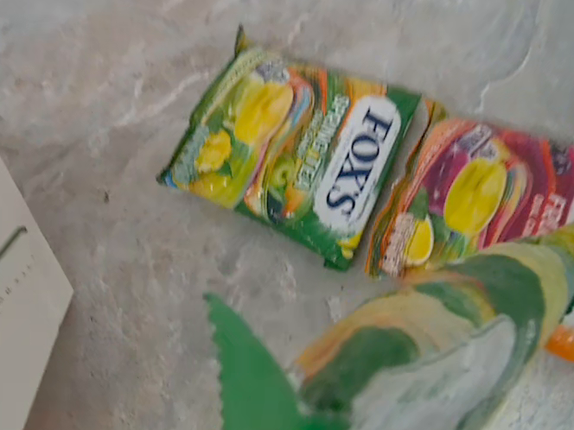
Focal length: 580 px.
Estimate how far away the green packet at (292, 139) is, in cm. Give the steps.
Physical span ~ 14.3 cm
Edge pixels: (203, 96), (384, 185)
Span in the image = sqrt((384 - 203)**2 + (185 - 96)**2) = 202 px
Depth = focal length * physical span / span in the image = 580 * 14.3 / 202 = 41.1 cm
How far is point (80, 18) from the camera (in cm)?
52.6
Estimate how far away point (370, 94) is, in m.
0.412
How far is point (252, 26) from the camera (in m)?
0.490
